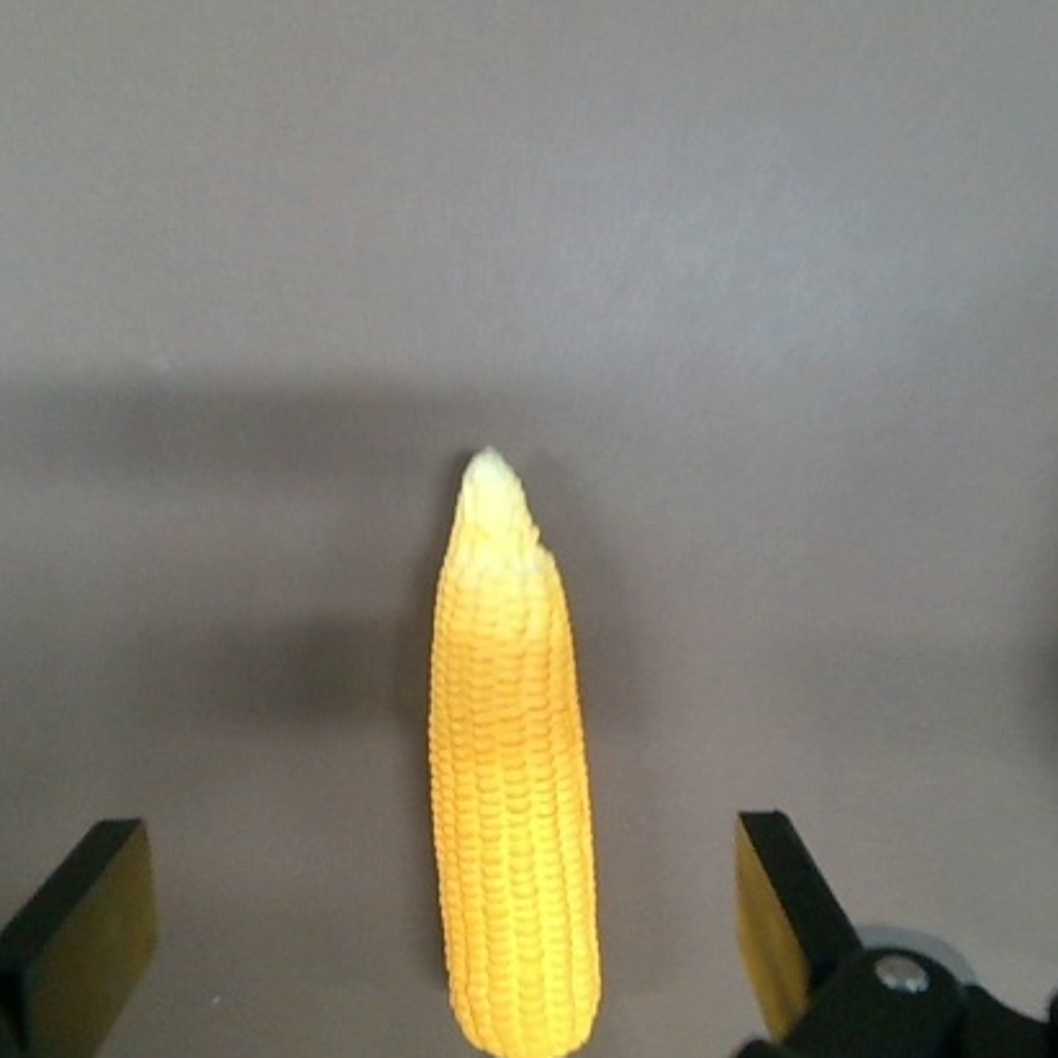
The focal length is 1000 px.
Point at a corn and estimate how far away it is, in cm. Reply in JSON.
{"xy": [509, 740], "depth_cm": 26.7}
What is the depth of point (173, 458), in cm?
30.2
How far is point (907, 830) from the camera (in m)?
0.32
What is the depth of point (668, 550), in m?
0.30
